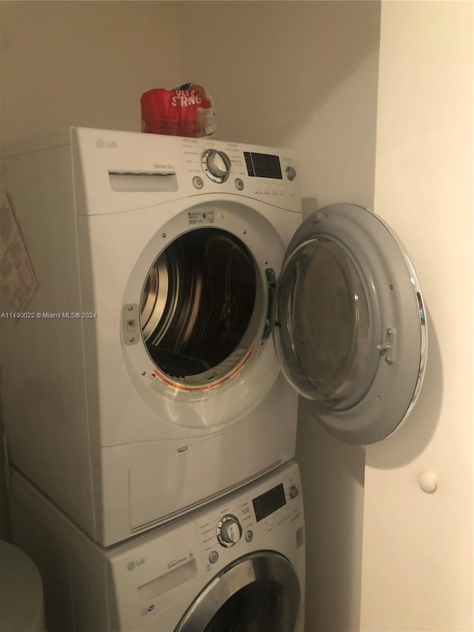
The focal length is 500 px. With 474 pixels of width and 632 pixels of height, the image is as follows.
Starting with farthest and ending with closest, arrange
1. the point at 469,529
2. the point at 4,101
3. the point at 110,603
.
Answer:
the point at 4,101, the point at 110,603, the point at 469,529

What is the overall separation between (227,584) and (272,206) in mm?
798

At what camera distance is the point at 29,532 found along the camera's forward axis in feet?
3.88

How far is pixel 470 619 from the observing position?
0.77 metres

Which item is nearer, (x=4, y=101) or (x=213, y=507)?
(x=213, y=507)

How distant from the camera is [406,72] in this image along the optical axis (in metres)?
0.75

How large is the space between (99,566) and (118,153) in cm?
74

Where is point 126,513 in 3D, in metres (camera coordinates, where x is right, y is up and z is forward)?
(-0.21, -0.37, 0.93)

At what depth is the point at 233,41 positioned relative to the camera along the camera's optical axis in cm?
146

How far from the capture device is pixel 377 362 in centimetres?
83

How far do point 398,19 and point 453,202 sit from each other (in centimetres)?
29

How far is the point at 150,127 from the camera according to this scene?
1.09 meters

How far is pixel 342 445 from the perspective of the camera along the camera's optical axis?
1267 millimetres

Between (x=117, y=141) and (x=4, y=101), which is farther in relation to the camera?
(x=4, y=101)

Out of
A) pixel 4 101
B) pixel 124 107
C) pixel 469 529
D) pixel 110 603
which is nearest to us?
pixel 469 529

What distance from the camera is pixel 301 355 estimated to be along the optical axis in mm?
1055

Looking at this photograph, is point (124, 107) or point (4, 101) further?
point (124, 107)

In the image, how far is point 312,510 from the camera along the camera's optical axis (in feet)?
4.54

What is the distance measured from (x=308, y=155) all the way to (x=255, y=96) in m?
0.28

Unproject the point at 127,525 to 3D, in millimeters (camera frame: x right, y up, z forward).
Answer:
(-206, -393, 937)

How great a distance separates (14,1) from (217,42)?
1.84 feet

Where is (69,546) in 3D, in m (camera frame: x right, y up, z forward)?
(-0.35, -0.48, 1.03)

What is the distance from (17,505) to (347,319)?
93cm
